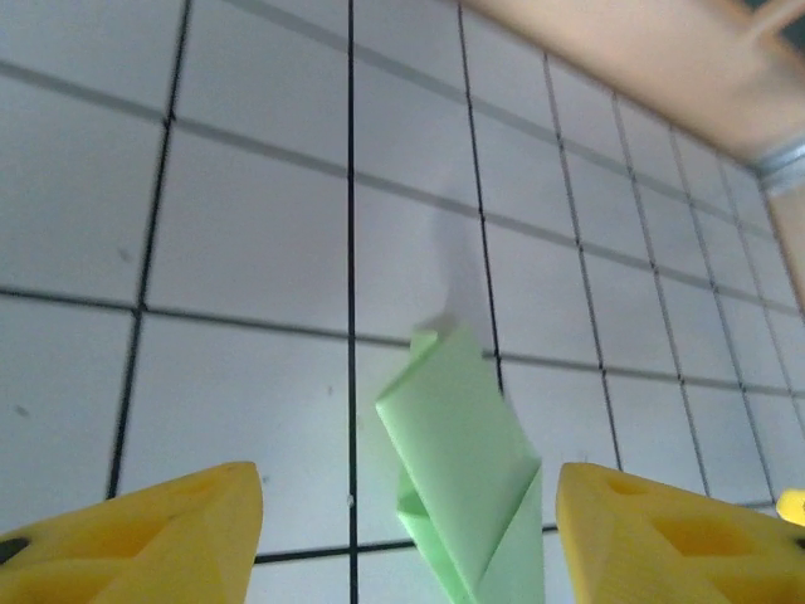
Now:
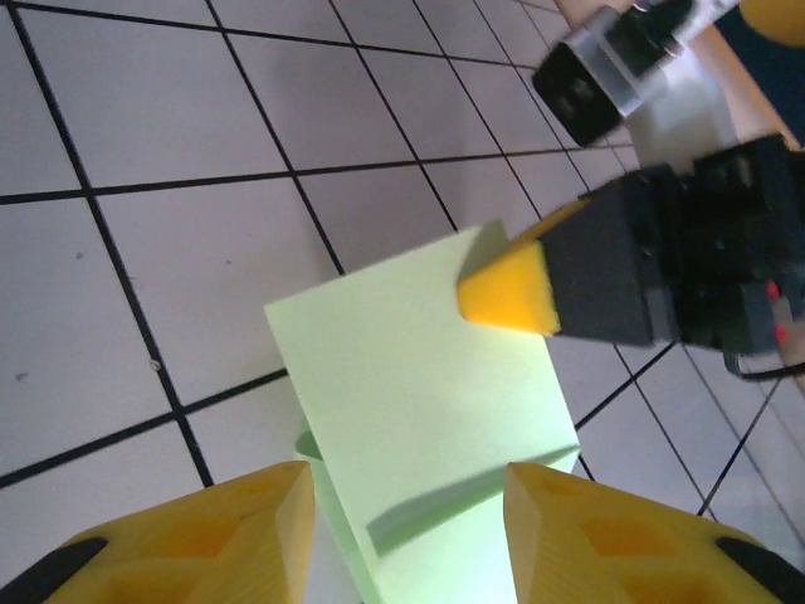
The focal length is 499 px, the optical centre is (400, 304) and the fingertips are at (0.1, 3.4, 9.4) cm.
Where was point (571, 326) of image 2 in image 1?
out of view
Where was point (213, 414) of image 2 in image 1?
[377, 560]
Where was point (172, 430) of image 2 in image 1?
[345, 564]
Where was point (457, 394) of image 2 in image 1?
out of view
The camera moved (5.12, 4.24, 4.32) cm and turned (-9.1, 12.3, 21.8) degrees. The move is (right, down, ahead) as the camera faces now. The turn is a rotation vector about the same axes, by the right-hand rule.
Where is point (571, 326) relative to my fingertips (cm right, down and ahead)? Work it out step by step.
Match in image 1: out of view, so can't triangulate
Estimated depth ~ 17.2 cm
Right of the camera = (x - centre x) * depth / focal length = (571 - 400) * 17.2 / 499 = 5.9 cm
Down from the camera = (y - centre y) * depth / focal length = (326 - 304) * 17.2 / 499 = 0.8 cm
Offset = (right, down, depth) - fingertips = (5.9, 0.8, 17.2) - (0.1, 3.4, 9.4) = (5.8, -2.6, 7.8) cm
Between the fingers? no
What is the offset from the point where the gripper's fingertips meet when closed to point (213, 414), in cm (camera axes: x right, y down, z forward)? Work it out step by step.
Match in image 1: (377, 560)
Lens distortion: small
Without the rotation = (377, 560) rotated by (9.1, -12.3, -21.8) degrees = (353, 481)
Disparity in x = 353 - 213 = 140 px
Pixels from centre = 353 - 400 = -47 px
Depth = (focal length * move right - pixels from centre * move ahead) / disparity = (499 * 5.12 - (-47) * 4.32) / 140 = (2554.88 - (-203.04)) / 140 = 2757.92 / 140 = 19.7 cm
Right of the camera = (x - centre x) * depth / focal length = (213 - 400) * 19.7 / 499 = -7.4 cm
Down from the camera = (y - centre y) * depth / focal length = (414 - 304) * 19.7 / 499 = 4.3 cm
Offset = (right, down, depth) - fingertips = (-7.4, 4.3, 19.7) - (0.1, 3.4, 9.4) = (-7.5, 0.9, 10.3) cm
Between the fingers? no
